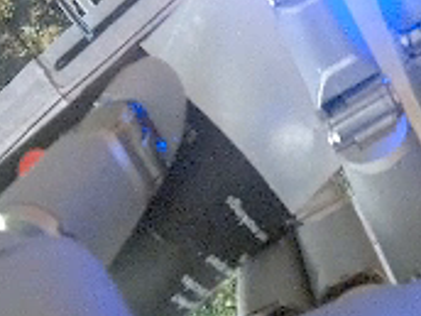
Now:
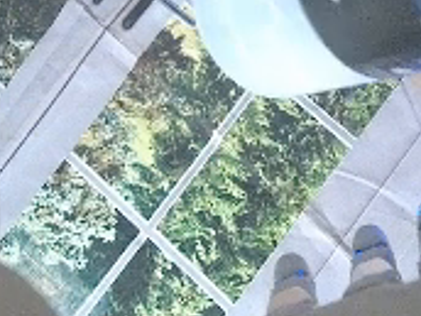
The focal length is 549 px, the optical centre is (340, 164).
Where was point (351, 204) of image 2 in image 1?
hidden
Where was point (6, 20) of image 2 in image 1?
out of view
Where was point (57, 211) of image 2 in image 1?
out of view
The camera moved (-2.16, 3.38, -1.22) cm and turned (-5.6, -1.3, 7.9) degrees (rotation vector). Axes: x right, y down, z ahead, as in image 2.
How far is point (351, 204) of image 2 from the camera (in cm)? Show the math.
In image 1: hidden, so can't triangulate
Depth: about 39.8 cm
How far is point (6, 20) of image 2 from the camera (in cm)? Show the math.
In image 1: out of view, so can't triangulate
Depth: about 37.7 cm
